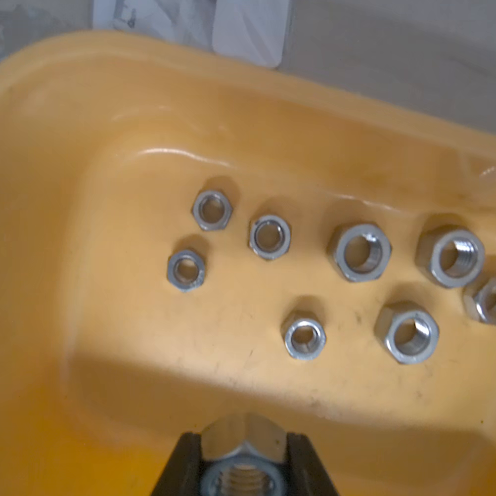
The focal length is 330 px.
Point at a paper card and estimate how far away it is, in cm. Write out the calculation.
Position in the image: (197, 13)
Opposite edges: (92, 10), (289, 20)
Size in pixels = √((289 - 92)² + (20 - 10)²) = 197 px
Real size ≈ 8.3 cm
Depth = focal length · real size / size in pixels = 330 · 8.3 / 197 = 13.9 cm
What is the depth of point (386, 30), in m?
0.15
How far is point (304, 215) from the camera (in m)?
0.16
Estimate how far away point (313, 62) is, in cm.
14.8
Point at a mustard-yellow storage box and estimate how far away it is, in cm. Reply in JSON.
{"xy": [6, 333], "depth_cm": 12.4}
